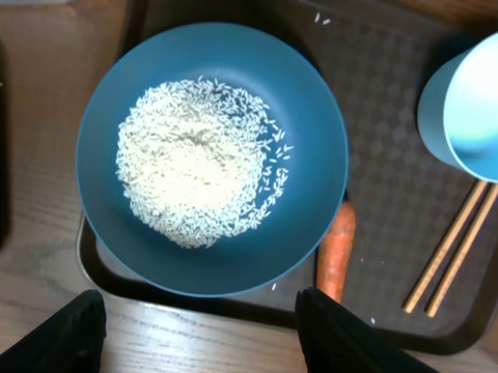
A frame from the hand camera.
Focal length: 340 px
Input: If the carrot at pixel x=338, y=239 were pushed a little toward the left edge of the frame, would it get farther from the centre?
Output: no
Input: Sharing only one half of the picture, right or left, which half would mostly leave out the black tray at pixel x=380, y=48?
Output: left
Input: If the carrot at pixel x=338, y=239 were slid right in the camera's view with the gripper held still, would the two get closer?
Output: no
